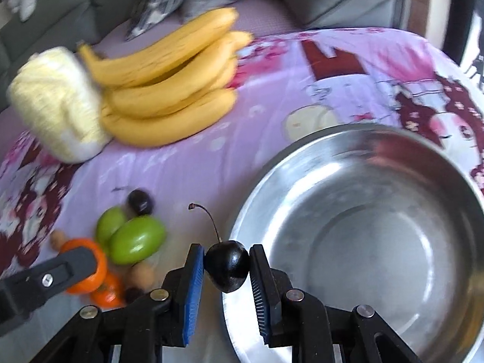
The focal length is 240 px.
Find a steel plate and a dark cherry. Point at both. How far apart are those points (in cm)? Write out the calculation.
Steel plate: pixel (364, 213), depth ≈ 17.1 cm
Dark cherry: pixel (139, 201), depth ≈ 21.2 cm
Gap in the image plane ≈ 19.8 cm
Depth gap = 21.2 - 17.1 = 4.1 cm
Distance = √(gap in the image plane² + depth gap²) = √(19.8² + 4.1²) = 20.2 cm
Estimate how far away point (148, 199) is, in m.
0.22
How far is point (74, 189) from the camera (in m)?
0.28
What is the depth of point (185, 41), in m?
0.21
